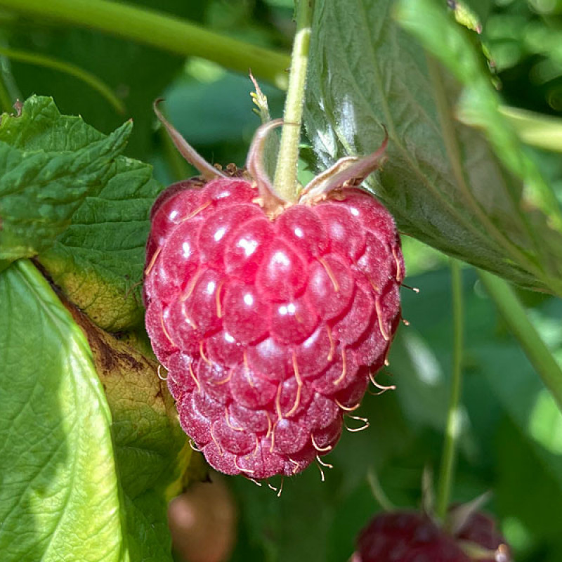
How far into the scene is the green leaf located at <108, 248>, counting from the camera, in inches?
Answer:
Roughly 4.6 inches from the viewpoint.
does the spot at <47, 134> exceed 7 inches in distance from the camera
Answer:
No.
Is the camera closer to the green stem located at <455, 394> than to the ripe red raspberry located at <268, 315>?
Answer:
No.
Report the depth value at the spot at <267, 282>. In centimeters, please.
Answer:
Approximately 10.5 centimeters.
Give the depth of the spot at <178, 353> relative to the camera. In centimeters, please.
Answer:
Somewhere near 11.0 centimeters.
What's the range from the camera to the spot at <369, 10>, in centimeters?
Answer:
It's about 10.5 centimeters away.
